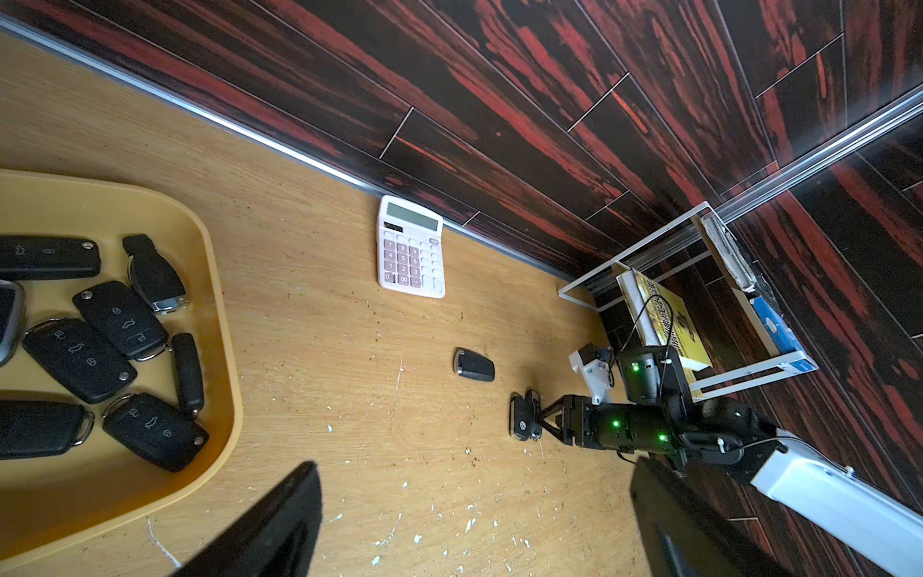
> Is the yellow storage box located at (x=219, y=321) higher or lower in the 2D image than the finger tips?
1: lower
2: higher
2
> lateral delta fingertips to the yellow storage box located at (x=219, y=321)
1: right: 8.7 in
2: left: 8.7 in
2
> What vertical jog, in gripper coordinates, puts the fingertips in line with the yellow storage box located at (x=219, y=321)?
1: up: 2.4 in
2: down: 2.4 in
2
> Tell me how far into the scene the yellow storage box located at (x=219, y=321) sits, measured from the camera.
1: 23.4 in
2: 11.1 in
2
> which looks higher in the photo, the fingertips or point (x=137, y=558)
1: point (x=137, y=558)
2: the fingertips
2
